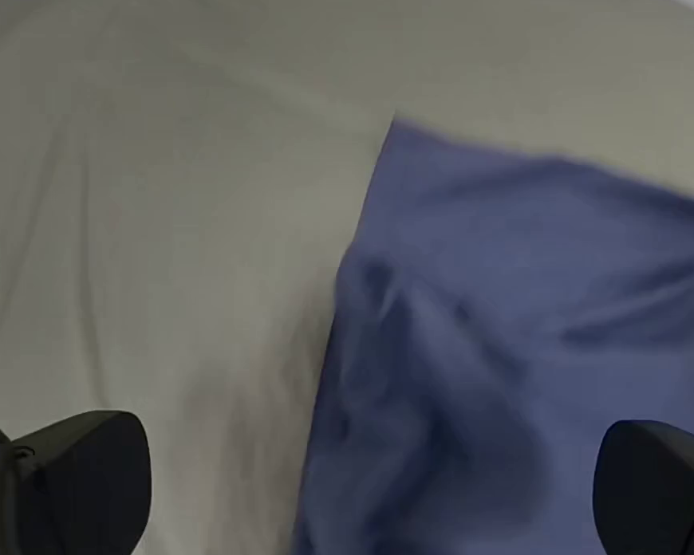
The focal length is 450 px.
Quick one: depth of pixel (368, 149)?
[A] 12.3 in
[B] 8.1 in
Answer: A
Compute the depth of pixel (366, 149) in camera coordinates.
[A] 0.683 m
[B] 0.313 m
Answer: B
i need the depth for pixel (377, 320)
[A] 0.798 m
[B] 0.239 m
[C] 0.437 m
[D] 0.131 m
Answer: B
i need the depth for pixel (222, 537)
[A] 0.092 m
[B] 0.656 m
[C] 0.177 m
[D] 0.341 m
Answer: C
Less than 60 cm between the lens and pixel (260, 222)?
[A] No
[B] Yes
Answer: B
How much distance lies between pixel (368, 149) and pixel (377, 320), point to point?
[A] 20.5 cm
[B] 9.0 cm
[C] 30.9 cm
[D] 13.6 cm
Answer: D
